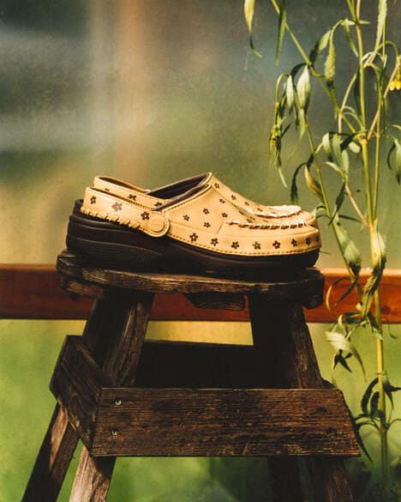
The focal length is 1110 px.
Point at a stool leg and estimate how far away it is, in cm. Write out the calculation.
Position in the image: (121, 372)
Edges: (86, 501), (131, 292)
Span in pixels = √((131 - 86)² + (501 - 292)²) = 214 px
Actual span ≈ 22.6 cm
Depth = focal length · actual span / span in pixels = 1110 · 22.6 / 214 = 117.2 cm
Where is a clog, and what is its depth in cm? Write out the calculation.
Position in the image: (185, 233)
Edges: (70, 221), (319, 245)
Span in pixels = √((319 - 70)² + (245 - 221)²) = 250 px
Actual span ≈ 26.6 cm
Depth = focal length · actual span / span in pixels = 1110 · 26.6 / 250 = 118.1 cm
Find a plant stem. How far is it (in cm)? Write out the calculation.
Position in the image: (381, 393)
Edges: (378, 288), (385, 487)
Span in pixels = √((385 - 378)² + (487 - 288)²) = 199 px
Actual span ≈ 25.1 cm
Depth = focal length · actual span / span in pixels = 1110 · 25.1 / 199 = 140.0 cm
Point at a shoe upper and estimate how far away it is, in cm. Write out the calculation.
Position in the image: (199, 218)
Edges: (86, 194), (319, 244)
Span in pixels = √((319 - 86)² + (244 - 194)²) = 238 px
Actual span ≈ 25.4 cm
Depth = focal length · actual span / span in pixels = 1110 · 25.4 / 238 = 118.5 cm
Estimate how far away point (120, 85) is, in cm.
156.6
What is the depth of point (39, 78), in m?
1.560
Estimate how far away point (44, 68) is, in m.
1.559
